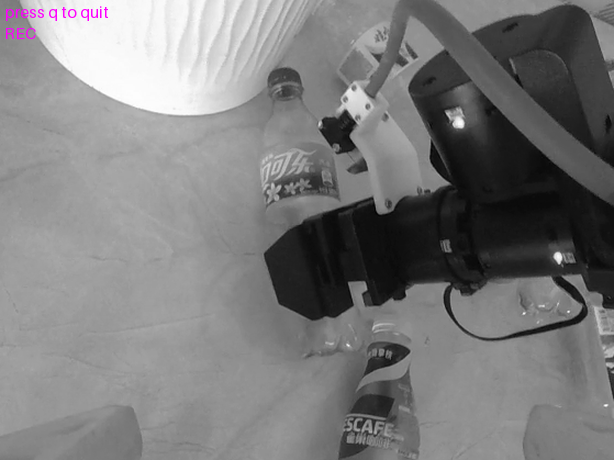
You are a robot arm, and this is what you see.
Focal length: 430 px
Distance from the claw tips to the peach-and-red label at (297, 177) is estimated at 25.3 cm.
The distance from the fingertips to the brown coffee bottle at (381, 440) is 22.8 cm.
